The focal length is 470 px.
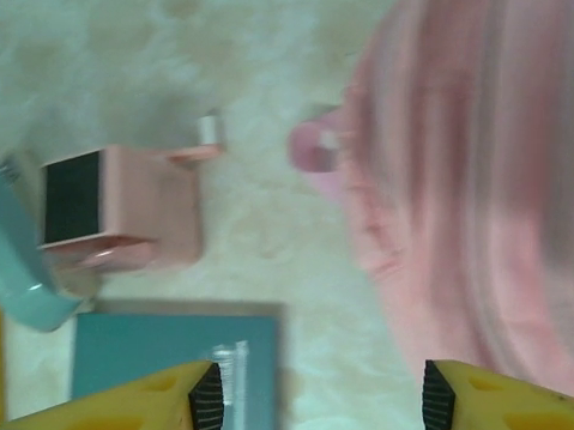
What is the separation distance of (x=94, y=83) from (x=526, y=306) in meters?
0.340

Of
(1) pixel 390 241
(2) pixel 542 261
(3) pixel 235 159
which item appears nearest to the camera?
(2) pixel 542 261

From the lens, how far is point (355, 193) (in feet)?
0.690

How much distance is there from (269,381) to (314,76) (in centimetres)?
18.4

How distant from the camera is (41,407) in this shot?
1.142 ft

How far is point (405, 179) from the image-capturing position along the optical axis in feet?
0.621

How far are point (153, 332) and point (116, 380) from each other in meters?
0.041

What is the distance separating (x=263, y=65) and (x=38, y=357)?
0.265 m

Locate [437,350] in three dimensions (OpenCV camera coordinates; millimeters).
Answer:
(63, 56, 192)

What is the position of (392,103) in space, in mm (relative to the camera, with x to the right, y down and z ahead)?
(43, -46, 191)

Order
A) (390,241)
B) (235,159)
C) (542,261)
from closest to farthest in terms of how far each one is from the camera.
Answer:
(542,261), (390,241), (235,159)

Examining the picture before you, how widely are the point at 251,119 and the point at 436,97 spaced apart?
14.6cm

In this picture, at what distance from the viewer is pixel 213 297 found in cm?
30.1

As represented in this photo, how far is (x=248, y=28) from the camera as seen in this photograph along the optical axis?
0.318 m

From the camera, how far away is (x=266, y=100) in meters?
0.305

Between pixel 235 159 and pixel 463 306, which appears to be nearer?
pixel 463 306

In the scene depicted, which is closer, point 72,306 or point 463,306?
point 463,306

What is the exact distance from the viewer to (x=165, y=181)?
28.6cm

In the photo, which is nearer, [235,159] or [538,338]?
[538,338]

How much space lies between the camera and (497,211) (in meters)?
0.180

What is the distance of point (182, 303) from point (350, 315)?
0.113m

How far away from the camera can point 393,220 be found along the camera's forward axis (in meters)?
0.198

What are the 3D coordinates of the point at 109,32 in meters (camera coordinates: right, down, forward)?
(-0.138, -0.142, 0.373)
